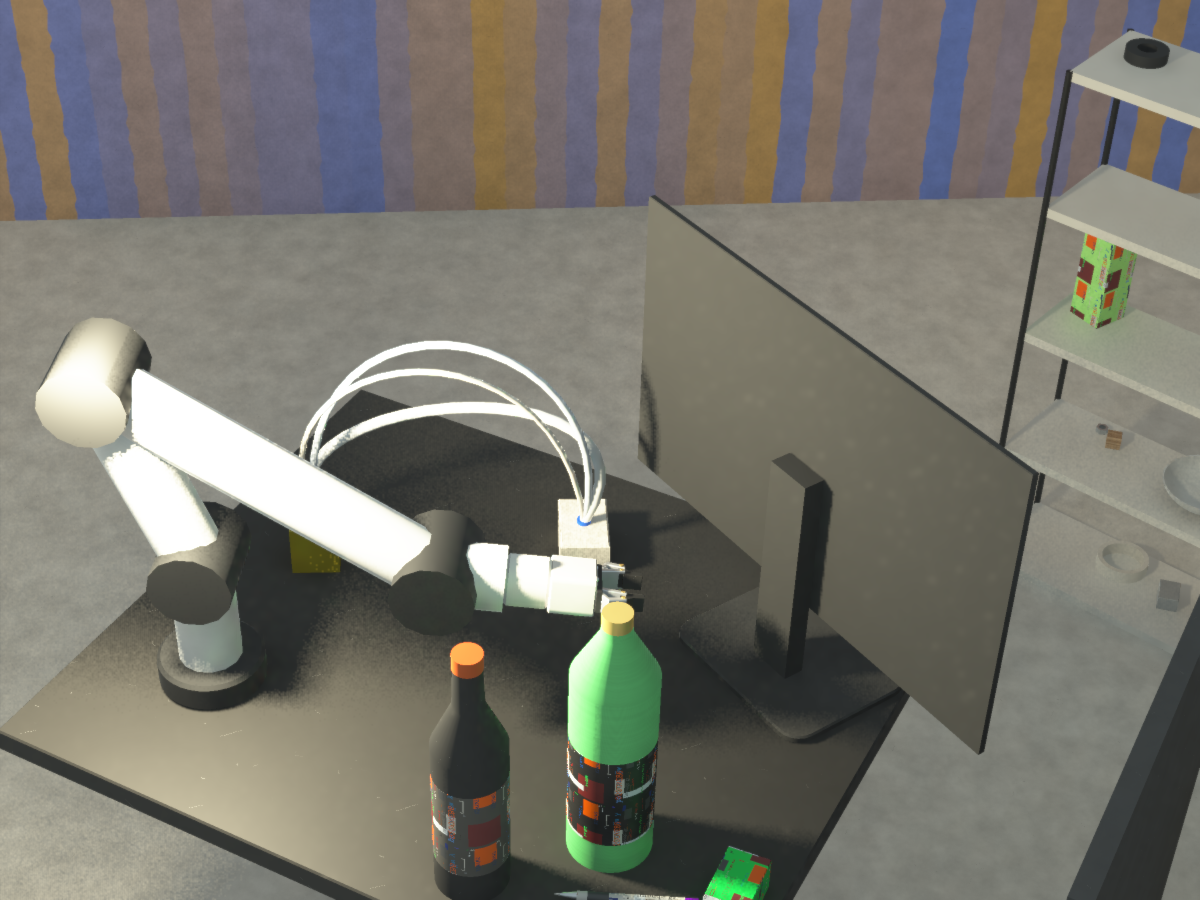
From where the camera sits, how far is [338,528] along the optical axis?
205.3cm

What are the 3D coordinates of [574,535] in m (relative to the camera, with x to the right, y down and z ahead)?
(-0.030, 0.100, 2.376)

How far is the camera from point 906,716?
3449 millimetres

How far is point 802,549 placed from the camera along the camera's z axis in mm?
2139

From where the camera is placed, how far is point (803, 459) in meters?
2.12

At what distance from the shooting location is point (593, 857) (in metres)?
2.03

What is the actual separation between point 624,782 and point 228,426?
527 millimetres

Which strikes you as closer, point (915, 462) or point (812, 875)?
point (915, 462)

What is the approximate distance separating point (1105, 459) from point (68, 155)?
2.38 m

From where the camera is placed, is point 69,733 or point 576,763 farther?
point 69,733

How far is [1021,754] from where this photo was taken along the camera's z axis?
3385mm

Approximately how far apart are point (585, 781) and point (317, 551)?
54.3cm

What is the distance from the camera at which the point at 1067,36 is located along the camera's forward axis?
4.57m

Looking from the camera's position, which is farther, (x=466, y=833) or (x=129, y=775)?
(x=129, y=775)

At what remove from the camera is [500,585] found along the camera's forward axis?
208.5 centimetres

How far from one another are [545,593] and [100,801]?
1.44m

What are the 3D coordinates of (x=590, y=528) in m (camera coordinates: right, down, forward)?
(-0.011, 0.092, 2.387)
